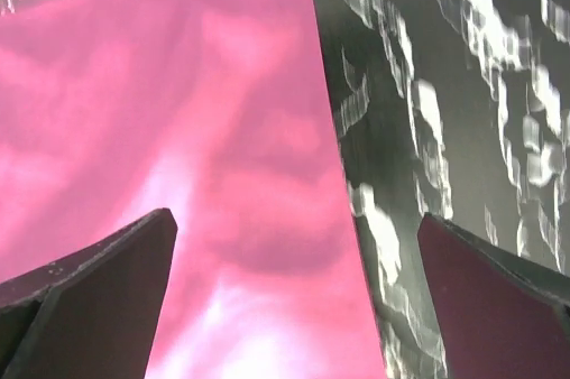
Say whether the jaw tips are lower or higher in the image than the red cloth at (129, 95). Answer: lower
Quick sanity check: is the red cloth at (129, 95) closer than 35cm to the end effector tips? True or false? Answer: true
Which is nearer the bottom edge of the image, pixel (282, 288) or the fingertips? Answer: pixel (282, 288)
